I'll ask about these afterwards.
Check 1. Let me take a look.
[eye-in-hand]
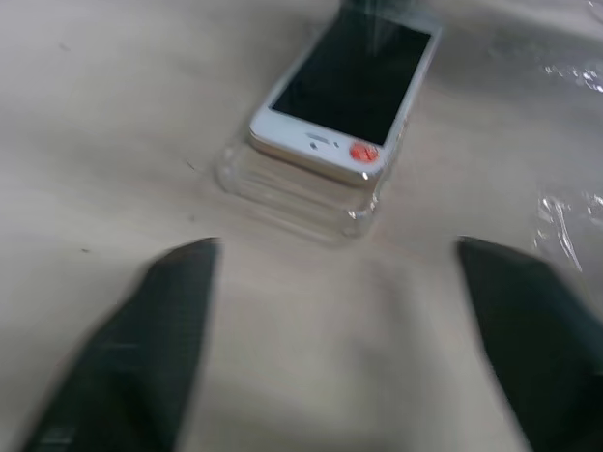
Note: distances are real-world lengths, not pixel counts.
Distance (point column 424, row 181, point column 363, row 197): 2.9 centimeters
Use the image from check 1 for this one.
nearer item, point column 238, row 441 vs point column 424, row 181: Point column 238, row 441
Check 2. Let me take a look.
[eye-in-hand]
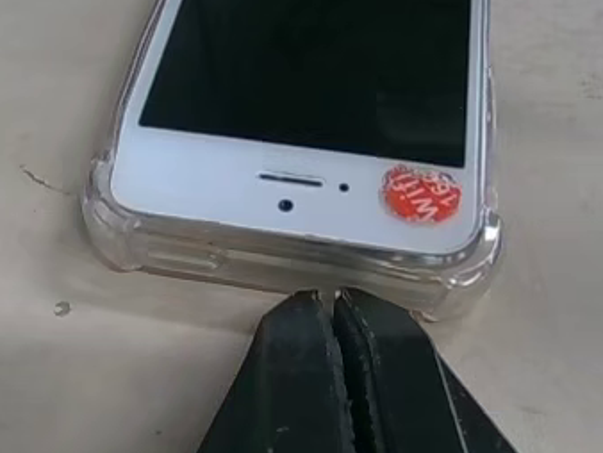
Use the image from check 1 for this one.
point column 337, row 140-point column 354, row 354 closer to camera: Point column 354, row 354
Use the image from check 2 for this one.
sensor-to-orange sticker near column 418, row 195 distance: 10.1 centimeters
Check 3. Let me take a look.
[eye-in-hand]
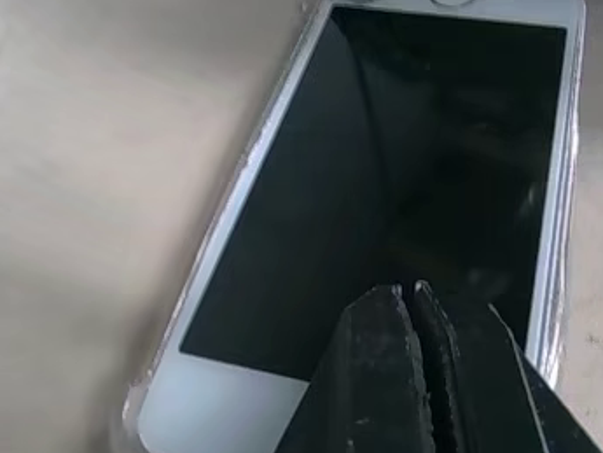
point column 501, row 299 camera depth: 11.1 centimeters
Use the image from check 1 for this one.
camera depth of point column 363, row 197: 13.7 centimeters
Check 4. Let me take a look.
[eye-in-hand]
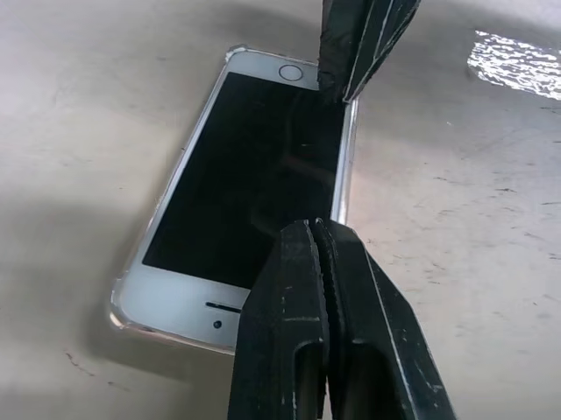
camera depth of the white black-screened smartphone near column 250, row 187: 11.3 centimeters
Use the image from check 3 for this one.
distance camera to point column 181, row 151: 13.5 centimeters
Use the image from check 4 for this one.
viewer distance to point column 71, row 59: 14.3 centimeters
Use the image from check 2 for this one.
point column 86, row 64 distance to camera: 12.7 centimeters
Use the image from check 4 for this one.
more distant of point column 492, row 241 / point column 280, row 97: Point column 280, row 97
